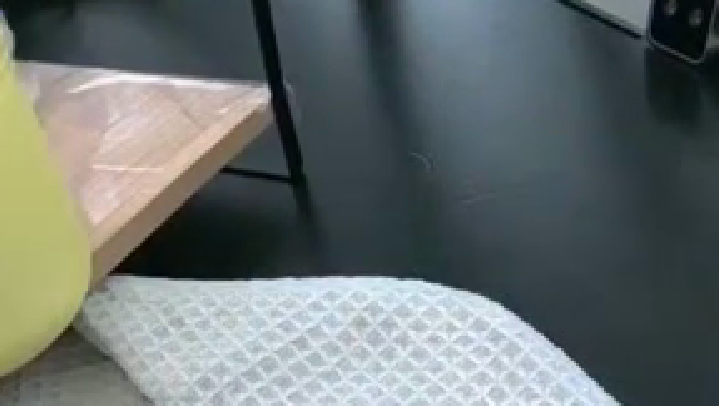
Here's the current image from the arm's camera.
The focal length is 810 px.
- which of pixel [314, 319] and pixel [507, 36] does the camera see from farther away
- Pixel [507, 36].
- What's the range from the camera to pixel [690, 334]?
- 26.9 cm.
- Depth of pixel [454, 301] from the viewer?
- 27.2 cm.
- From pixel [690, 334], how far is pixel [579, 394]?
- 5.6 cm.
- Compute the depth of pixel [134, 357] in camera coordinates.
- 26.6 cm.
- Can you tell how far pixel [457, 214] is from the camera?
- 34.5 cm.
